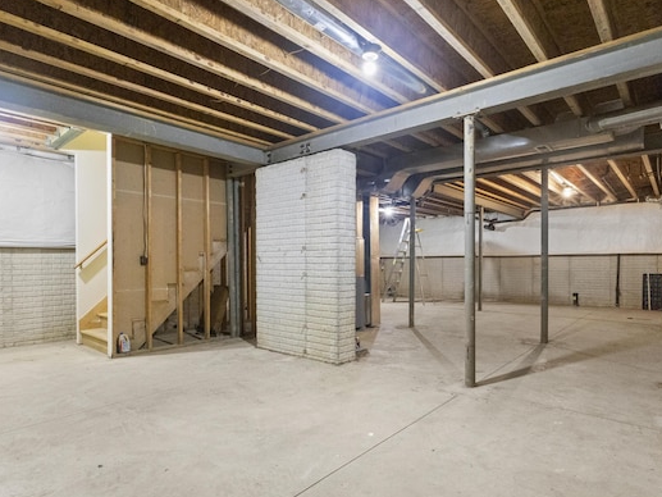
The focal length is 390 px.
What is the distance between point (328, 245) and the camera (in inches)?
167

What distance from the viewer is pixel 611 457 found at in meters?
2.05

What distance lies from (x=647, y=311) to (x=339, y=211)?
27.3 feet

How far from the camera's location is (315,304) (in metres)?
4.35

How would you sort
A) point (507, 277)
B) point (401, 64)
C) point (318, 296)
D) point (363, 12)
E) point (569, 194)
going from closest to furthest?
1. point (363, 12)
2. point (401, 64)
3. point (318, 296)
4. point (569, 194)
5. point (507, 277)

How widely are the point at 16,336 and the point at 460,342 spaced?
236 inches

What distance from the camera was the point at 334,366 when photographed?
4.01 meters

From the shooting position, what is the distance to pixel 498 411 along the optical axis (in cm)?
271

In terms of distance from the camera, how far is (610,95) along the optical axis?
12.5ft

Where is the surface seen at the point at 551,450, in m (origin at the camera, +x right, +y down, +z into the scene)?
(1.26, 1.15, 2.14)

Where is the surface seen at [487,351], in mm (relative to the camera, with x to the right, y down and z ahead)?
(1901, 1256, 4613)

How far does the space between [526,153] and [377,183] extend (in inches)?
88.1

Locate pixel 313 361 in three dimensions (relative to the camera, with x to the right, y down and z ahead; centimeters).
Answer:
(-19, 126, 424)

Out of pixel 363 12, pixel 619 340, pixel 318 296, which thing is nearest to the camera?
pixel 363 12

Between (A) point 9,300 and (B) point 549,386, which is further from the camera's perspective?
(A) point 9,300

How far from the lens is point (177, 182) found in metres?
5.17

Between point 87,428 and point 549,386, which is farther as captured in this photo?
point 549,386

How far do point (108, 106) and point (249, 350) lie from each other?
307cm

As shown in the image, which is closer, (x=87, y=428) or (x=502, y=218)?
(x=87, y=428)

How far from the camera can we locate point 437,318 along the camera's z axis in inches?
299

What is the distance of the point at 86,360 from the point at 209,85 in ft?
11.0

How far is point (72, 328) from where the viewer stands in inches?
227

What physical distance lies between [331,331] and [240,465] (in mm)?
2203
